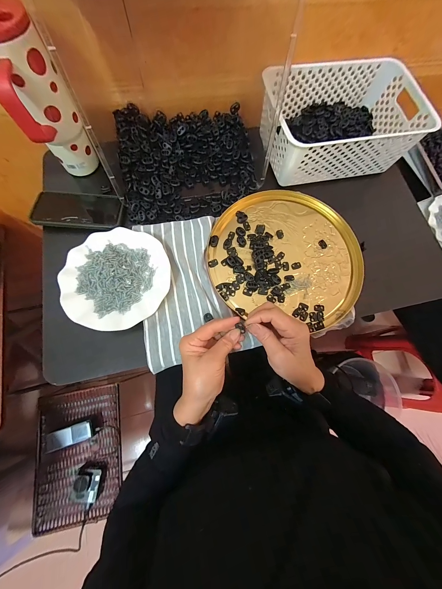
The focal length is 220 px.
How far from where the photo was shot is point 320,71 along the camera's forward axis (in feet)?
1.466

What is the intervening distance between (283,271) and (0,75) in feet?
1.558

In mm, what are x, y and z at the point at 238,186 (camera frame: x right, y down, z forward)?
(38, -229, 455)

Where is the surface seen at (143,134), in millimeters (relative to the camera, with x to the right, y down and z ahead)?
(-151, -314, 423)

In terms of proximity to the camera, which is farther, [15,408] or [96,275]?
[15,408]

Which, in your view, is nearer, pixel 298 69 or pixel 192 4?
pixel 192 4

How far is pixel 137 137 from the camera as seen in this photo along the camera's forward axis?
0.418 meters

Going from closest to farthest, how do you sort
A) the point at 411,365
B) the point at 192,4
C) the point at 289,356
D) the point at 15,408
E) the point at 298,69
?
the point at 289,356
the point at 192,4
the point at 298,69
the point at 15,408
the point at 411,365

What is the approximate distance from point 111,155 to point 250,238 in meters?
0.317

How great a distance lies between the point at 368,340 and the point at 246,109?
1089mm

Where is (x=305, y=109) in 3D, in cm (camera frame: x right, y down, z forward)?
(19.7, -43.1, 50.2)

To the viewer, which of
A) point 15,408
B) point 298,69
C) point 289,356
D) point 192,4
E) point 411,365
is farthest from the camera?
point 411,365

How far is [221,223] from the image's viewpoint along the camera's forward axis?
436 mm

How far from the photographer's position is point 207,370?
0.277m

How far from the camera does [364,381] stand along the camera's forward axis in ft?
2.425

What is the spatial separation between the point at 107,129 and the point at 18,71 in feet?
0.538

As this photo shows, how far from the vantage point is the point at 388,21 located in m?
0.415

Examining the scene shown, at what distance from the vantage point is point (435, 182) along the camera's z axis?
0.617 m

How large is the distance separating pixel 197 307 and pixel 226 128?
1.266 ft

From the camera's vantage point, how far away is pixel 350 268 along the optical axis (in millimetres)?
425

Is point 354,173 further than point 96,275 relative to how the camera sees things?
Yes

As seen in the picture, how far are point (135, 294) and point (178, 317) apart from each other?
86mm

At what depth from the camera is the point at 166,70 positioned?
15.67 inches
